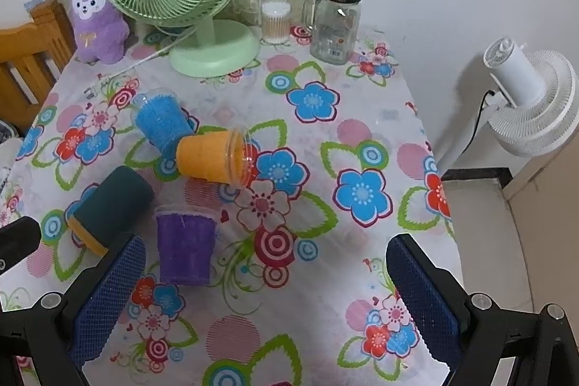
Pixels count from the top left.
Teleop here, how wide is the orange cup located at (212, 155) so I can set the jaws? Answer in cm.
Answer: 6.4
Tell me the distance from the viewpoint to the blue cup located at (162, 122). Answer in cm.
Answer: 39.3
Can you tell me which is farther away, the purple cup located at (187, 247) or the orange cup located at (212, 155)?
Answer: orange cup
